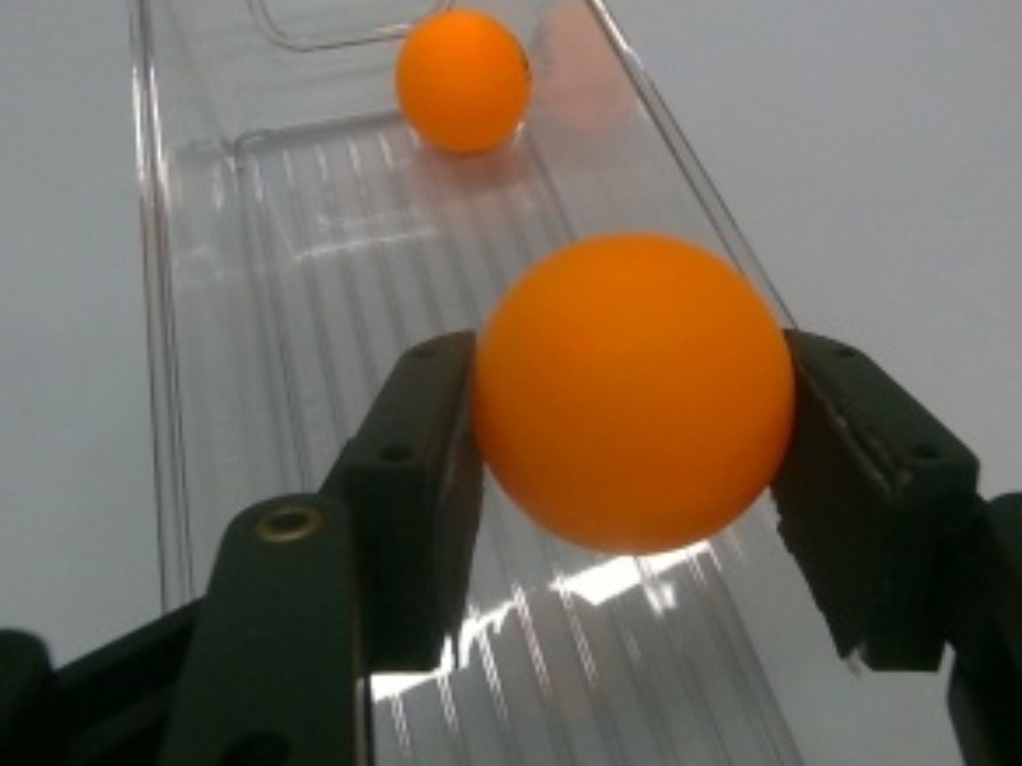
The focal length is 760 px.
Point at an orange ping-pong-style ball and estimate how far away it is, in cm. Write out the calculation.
Pixel: (463, 78)
Endpoints: (463, 12), (463, 152)
Apparent size = 152 - 12 = 140 px
Real size ≈ 3.9 cm
Depth = focal length × real size / apparent size = 760 × 3.9 / 140 = 21.2 cm
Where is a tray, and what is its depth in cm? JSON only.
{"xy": [344, 243], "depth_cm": 22.4}
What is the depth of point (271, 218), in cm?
22.8
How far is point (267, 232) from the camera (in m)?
0.225
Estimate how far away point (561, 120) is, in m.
0.257
